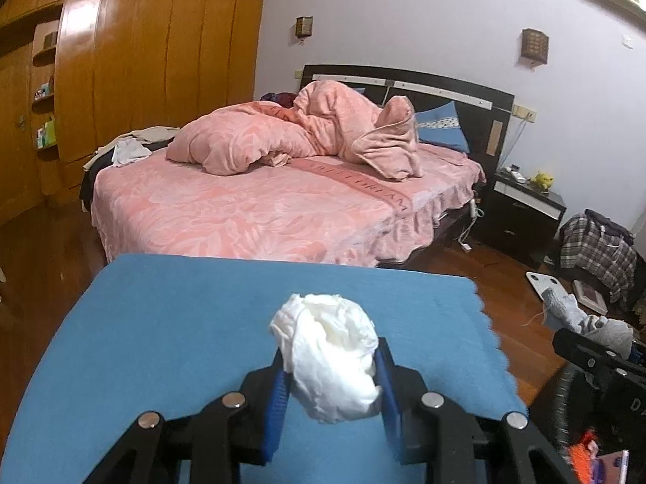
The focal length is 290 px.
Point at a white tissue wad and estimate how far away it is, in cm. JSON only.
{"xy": [327, 341], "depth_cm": 9.5}
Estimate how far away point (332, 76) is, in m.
2.17
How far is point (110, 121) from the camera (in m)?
1.77
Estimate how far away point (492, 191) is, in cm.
152.3
